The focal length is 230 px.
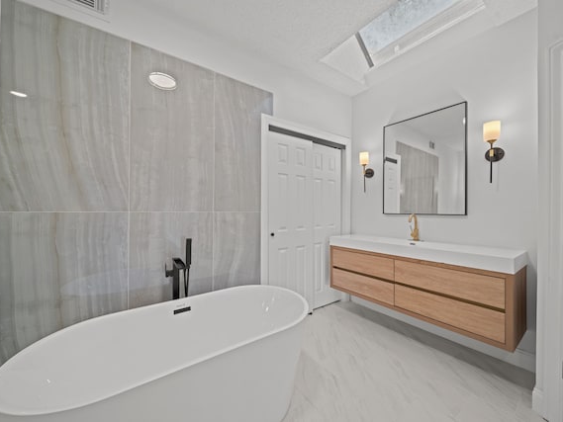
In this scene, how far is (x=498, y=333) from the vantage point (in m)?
1.59

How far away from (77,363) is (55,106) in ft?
4.95

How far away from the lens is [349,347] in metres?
2.09

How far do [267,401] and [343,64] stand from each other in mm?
3048

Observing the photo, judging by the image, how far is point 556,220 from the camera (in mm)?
1351

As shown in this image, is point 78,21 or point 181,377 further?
point 78,21

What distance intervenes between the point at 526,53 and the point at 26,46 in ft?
11.3

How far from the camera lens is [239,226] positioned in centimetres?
220

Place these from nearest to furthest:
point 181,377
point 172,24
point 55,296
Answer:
point 181,377 → point 55,296 → point 172,24

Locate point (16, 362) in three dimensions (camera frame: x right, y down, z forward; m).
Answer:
(-1.14, 0.65, 0.98)

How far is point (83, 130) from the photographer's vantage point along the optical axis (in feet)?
4.96

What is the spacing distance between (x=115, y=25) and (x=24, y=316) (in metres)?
1.97

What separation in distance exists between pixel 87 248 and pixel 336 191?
259cm

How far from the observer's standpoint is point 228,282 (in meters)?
2.13

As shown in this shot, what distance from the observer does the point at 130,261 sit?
168cm

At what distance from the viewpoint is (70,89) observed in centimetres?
147

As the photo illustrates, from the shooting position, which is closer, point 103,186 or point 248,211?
point 103,186

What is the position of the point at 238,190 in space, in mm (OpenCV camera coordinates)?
(-400, -195, 2184)

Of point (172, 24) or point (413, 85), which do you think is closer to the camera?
point (172, 24)

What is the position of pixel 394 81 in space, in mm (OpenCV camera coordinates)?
(1288, -1483, 2694)

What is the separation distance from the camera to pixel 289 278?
2.59 metres

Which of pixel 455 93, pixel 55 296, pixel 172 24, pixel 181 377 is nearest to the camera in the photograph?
pixel 181 377

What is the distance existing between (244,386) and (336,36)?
2653 mm
